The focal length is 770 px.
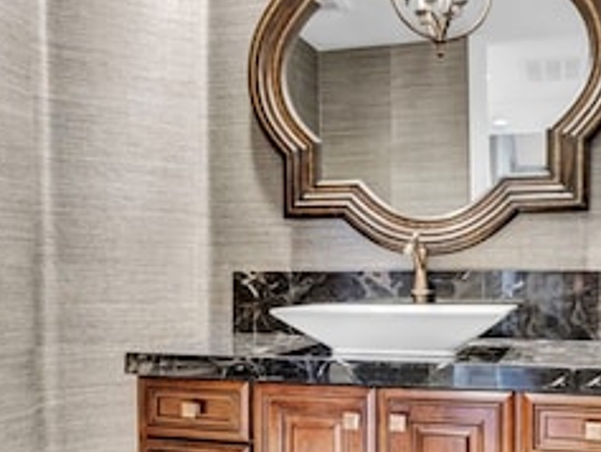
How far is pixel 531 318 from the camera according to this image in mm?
2161

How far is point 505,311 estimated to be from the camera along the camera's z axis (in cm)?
182

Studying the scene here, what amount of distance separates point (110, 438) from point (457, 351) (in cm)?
117

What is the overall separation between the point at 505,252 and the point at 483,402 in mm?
685

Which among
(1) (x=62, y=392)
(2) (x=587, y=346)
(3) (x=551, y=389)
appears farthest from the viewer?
(1) (x=62, y=392)

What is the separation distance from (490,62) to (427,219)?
493 mm

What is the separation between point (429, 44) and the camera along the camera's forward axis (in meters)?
2.32

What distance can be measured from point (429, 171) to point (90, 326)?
1.13 meters

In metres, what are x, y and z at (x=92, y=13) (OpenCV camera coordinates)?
(-0.62, -0.63, 2.46)

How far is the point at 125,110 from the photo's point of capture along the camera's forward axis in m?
2.46

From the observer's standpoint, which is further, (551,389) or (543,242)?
(543,242)

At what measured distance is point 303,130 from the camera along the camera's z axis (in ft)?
7.95

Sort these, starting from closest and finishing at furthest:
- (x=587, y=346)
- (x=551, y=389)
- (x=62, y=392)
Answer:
(x=551, y=389)
(x=587, y=346)
(x=62, y=392)

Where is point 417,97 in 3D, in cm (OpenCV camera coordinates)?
(36, -38, 232)

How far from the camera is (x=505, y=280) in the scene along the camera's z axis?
2192 millimetres

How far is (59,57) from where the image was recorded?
96.0 inches

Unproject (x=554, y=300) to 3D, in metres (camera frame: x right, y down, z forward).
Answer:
(0.74, 0.22, 2.14)

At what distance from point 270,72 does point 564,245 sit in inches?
41.3

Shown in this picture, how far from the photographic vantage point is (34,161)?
237cm

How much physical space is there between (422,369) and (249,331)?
2.92 feet

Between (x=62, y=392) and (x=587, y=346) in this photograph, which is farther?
(x=62, y=392)

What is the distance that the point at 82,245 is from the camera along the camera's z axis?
239cm
